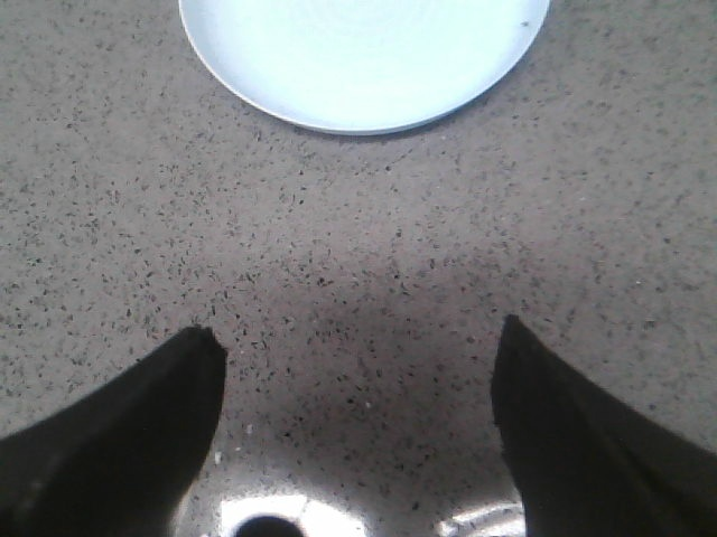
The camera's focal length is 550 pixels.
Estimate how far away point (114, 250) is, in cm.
25.4
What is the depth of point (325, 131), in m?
0.25
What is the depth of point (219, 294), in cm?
24.3
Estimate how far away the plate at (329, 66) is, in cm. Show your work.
Real span: about 14.1 cm
Opposite edges: (207, 67), (511, 67)
Apparent span = 511 - 207 = 304 px
Distance = focal length * real span / apparent span = 550 * 14.1 / 304 = 25.5 cm
